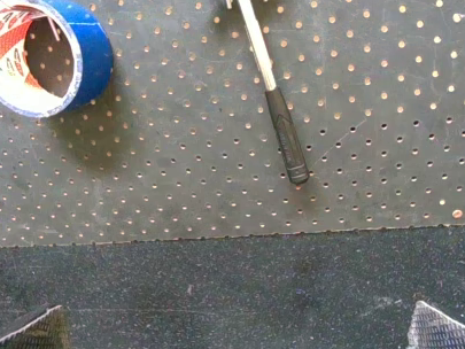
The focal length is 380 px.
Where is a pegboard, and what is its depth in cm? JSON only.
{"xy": [441, 77], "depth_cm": 29.5}
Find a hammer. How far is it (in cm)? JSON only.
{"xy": [299, 173], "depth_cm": 33.8}
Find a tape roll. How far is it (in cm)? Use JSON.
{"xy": [7, 18], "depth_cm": 28.7}
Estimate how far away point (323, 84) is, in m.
0.311
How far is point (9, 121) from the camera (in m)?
0.374
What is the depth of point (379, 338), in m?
0.265
